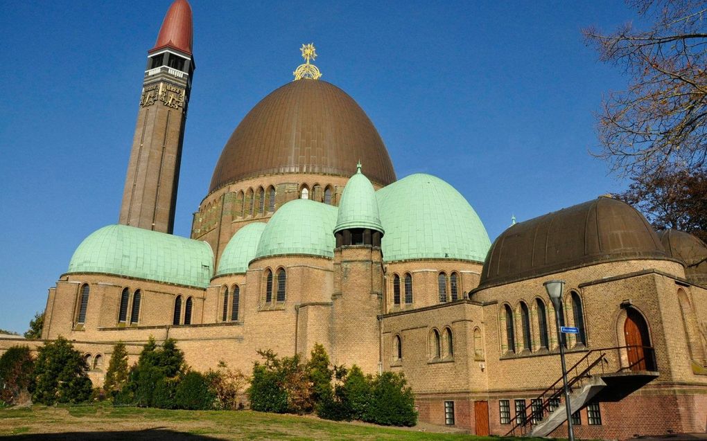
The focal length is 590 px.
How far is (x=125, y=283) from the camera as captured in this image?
43219 mm

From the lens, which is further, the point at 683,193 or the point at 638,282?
the point at 683,193

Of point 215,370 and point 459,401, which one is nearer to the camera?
point 459,401

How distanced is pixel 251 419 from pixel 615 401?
14.3 m

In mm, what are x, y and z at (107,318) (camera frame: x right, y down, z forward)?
(-17311, 6934, 41688)

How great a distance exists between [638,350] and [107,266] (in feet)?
115

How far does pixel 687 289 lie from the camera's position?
82.0ft

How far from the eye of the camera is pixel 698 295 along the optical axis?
25594mm

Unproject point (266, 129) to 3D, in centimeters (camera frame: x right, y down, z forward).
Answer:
(-739, -771, 5025)

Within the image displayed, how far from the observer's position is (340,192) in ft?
156

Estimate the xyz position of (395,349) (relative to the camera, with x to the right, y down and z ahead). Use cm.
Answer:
(233, 716, 3288)

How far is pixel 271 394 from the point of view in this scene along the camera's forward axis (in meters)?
29.3

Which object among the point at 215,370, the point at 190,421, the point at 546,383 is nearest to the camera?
the point at 190,421

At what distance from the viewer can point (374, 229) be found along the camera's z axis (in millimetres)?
35281

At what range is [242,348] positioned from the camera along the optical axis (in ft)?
118

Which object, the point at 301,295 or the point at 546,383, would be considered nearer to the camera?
the point at 546,383

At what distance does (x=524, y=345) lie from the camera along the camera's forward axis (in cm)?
2775

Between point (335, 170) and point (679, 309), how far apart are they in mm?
29479

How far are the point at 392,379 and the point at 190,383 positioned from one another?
10.5m

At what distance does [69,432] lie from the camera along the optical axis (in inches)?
639

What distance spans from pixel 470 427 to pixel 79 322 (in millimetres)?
28805

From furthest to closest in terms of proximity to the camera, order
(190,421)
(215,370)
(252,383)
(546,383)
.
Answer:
1. (215,370)
2. (252,383)
3. (546,383)
4. (190,421)

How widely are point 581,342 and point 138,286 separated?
31.6 m
